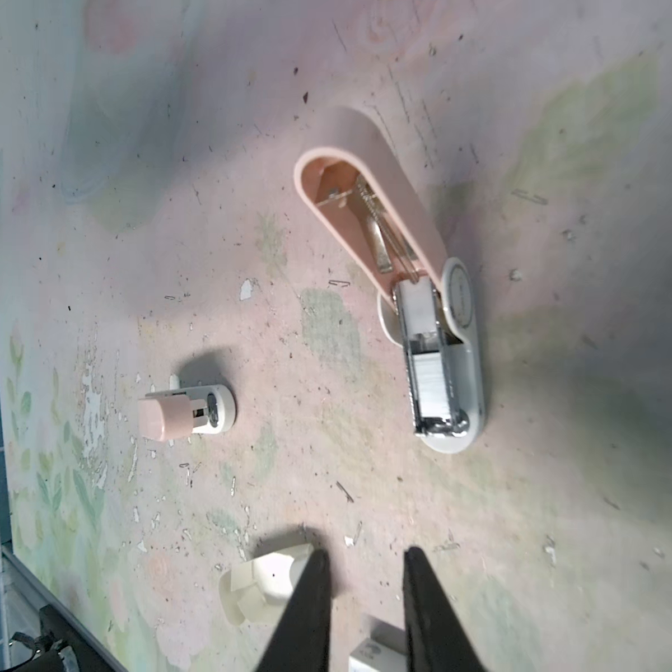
How much space is there between your fingertips and the pink stapler? I need it in inches. Tell me briefly. The separation between the fingertips and the pink stapler measures 3.6 in.
